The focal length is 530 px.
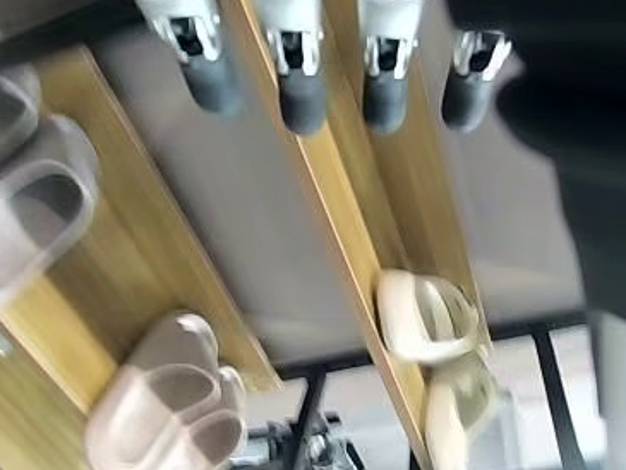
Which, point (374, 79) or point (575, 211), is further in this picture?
point (374, 79)

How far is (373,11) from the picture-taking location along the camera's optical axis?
0.13 meters

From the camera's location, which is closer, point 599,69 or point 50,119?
point 599,69

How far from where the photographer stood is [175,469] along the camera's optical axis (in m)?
0.71

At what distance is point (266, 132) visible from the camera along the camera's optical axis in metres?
0.79

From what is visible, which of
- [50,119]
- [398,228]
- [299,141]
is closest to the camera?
[299,141]

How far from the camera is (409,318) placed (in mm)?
546

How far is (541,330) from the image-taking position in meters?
0.85

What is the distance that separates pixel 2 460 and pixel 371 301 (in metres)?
0.57

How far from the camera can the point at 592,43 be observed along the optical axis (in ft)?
0.20

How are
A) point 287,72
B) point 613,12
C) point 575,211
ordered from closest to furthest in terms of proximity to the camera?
point 613,12 → point 575,211 → point 287,72

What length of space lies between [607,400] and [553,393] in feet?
2.26

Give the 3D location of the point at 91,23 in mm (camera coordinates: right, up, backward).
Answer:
(-134, 127, -370)

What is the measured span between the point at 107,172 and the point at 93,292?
16.0cm

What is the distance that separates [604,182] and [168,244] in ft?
2.56

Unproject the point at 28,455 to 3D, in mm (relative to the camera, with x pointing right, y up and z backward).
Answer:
(-400, -314, -767)

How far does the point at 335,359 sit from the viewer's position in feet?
3.27

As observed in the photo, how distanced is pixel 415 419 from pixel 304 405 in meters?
0.32

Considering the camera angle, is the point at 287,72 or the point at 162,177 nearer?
the point at 287,72

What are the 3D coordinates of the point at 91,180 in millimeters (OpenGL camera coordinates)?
(-262, 60, -691)

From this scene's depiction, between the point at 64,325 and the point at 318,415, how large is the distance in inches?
15.64

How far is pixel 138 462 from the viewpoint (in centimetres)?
66.6

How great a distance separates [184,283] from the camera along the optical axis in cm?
84.2
